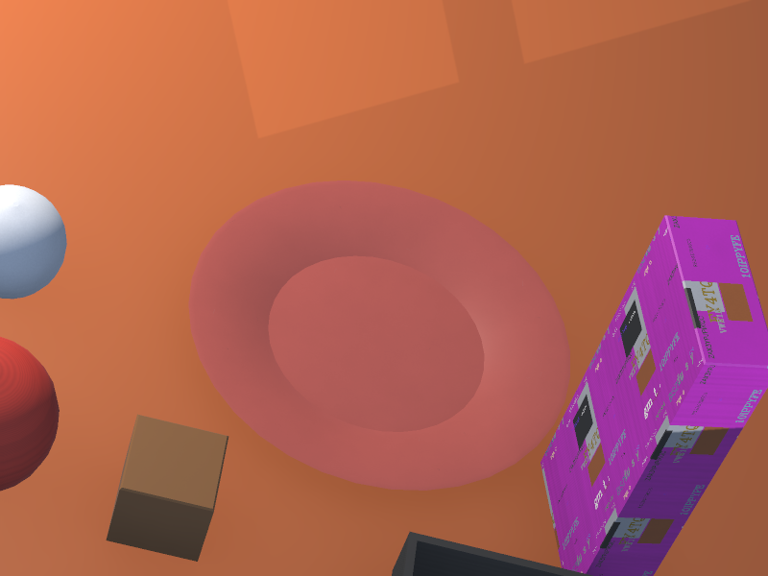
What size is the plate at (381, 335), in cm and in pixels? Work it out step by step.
True size: about 20.0 cm
Edges: (194, 273), (565, 397)
Size in the image = sqrt((565 - 194)^2 + (397 - 273)^2) = 391 px
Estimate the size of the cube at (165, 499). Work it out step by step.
True size: about 6.1 cm
Edges: (153, 551), (183, 425)
Size in the image = sqrt((183 - 153)^2 + (551 - 425)^2) = 130 px
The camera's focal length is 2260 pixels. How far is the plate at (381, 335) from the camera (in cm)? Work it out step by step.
Distance from the camera = focal length * true size / size in the image = 2260 * 20.0 / 391 = 115.6 cm
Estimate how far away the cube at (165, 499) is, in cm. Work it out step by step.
Distance from the camera = focal length * true size / size in the image = 2260 * 6.1 / 130 = 106.0 cm
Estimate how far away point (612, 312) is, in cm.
123.1
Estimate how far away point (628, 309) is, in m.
1.04
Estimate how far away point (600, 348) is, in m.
1.08
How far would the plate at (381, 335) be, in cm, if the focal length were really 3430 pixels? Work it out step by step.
Distance from the camera = focal length * true size / size in the image = 3430 * 20.0 / 391 = 175.4 cm
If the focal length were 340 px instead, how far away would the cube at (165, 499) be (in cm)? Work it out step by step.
Distance from the camera = focal length * true size / size in the image = 340 * 6.1 / 130 = 16.0 cm
